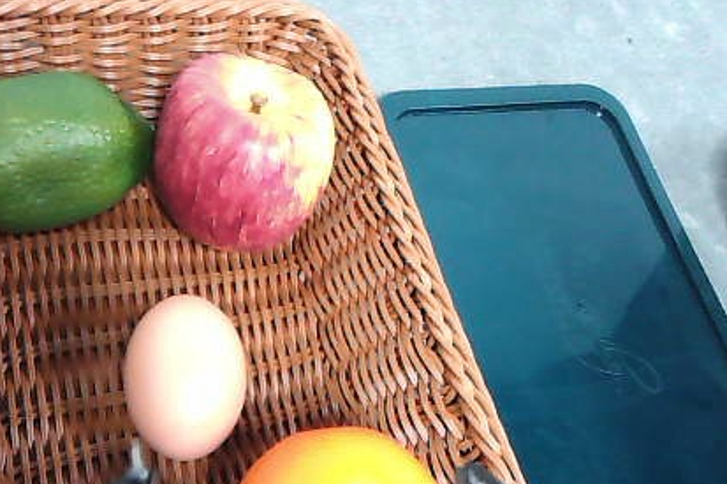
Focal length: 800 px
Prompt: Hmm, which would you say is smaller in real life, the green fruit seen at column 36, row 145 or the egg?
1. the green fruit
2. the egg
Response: 2

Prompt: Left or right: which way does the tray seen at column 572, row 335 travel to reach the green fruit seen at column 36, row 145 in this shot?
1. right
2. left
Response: 2

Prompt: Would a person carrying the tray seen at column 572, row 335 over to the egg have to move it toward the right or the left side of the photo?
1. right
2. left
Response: 2

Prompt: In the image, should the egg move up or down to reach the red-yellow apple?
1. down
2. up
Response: 2

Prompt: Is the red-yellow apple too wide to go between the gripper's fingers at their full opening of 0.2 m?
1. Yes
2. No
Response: 2

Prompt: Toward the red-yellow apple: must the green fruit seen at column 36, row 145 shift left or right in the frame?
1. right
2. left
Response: 1

